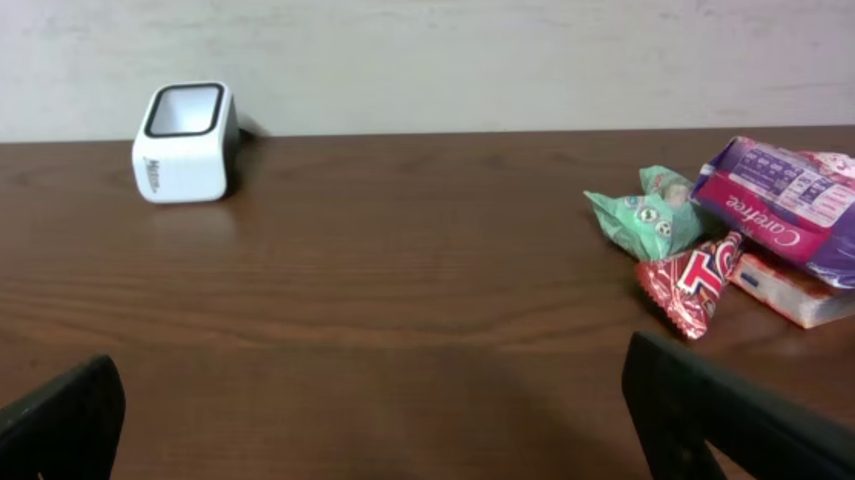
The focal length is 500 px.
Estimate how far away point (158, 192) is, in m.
0.490
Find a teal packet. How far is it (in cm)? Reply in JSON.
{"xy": [651, 224], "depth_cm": 36.6}
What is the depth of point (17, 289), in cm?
39.6
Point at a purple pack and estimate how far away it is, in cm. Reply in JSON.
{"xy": [774, 190], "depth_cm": 31.0}
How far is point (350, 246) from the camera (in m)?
0.422
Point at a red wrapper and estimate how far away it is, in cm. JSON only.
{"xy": [682, 279], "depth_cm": 31.0}
